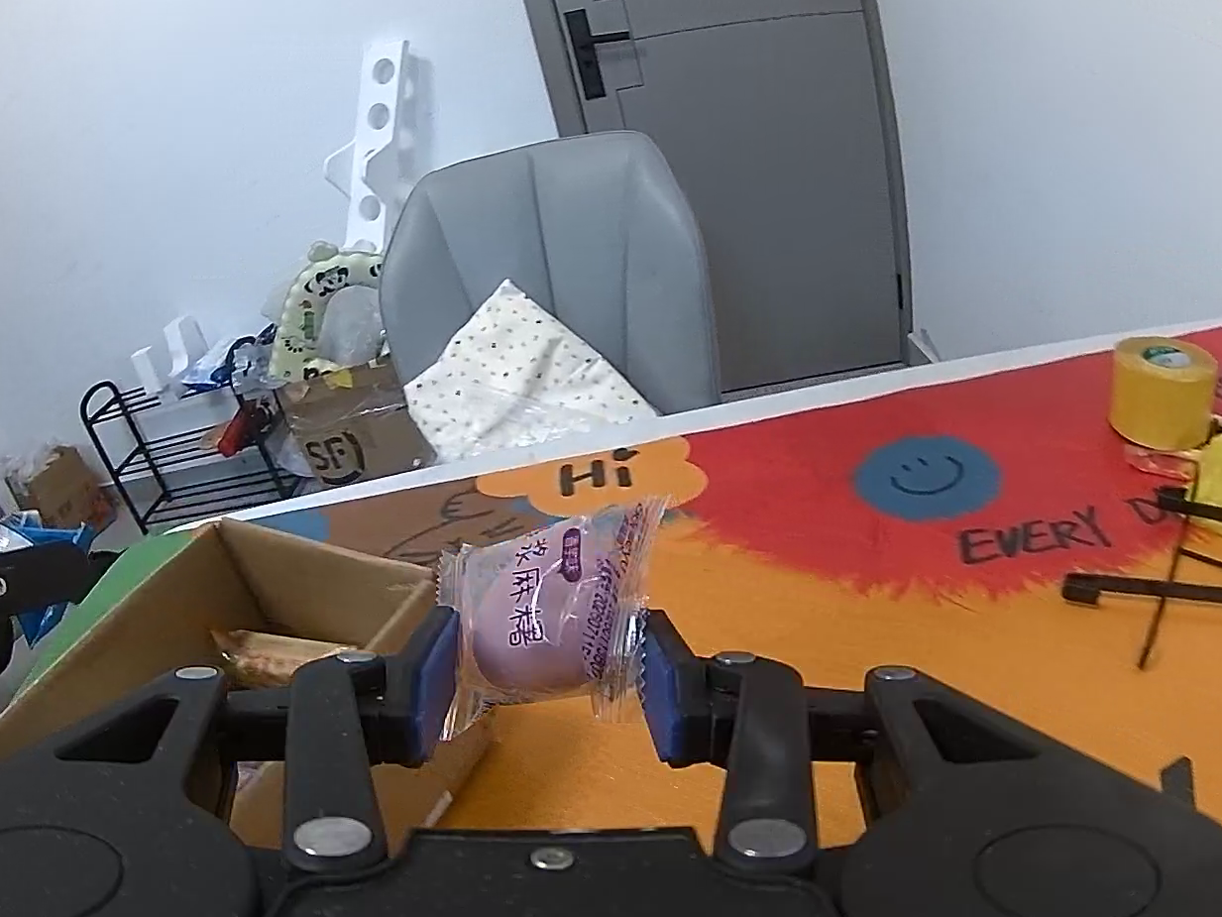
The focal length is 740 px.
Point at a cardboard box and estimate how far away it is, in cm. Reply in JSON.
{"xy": [134, 645], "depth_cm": 32.0}
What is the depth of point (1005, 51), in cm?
102.3
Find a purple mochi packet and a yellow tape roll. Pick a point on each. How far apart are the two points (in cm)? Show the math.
Purple mochi packet: at (547, 622), depth ≈ 13.5 cm
Yellow tape roll: at (1162, 388), depth ≈ 35.0 cm
Gap across the image ≈ 39.2 cm
Depth gap = 35.0 - 13.5 = 21.5 cm
Distance = √(gap across the image² + depth gap²) = √(39.2² + 21.5²) = 44.7 cm
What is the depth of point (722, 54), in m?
1.656
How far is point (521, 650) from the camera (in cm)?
13.4
